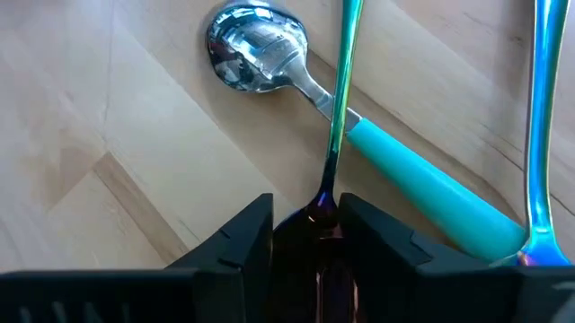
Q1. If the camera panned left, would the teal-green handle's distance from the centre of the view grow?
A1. yes

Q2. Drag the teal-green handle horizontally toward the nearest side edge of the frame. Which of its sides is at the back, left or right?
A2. left

